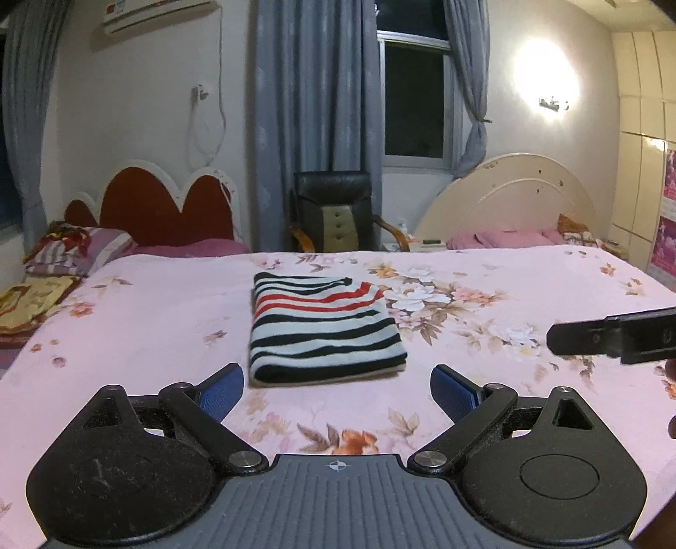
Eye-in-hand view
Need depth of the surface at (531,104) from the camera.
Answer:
about 1.74 m
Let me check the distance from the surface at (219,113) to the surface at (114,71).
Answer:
about 0.90 m
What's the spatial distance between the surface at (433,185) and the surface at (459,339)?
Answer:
about 1.80 m
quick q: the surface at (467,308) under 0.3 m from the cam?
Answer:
no
